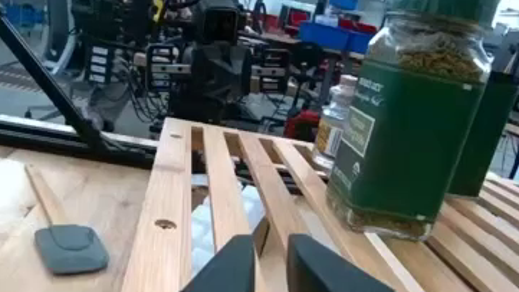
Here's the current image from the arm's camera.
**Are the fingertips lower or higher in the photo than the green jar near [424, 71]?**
lower

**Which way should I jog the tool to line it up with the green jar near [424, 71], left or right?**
right

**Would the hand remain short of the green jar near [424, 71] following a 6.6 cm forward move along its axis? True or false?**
true

